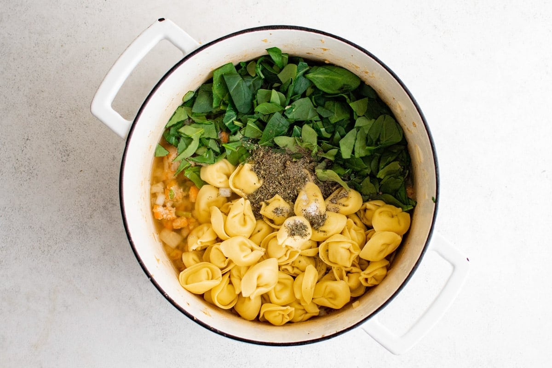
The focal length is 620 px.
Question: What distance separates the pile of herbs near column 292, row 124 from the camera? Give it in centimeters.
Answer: 57.2 cm

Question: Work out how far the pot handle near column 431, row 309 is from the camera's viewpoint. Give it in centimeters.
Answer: 50.1 cm

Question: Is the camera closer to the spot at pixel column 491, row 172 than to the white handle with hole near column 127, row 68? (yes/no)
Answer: no

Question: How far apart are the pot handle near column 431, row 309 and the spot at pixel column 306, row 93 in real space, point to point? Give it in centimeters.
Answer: 21.8 cm

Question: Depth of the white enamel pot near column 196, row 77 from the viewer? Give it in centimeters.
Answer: 54.8 cm

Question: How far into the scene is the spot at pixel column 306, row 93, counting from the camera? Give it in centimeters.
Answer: 56.8 cm

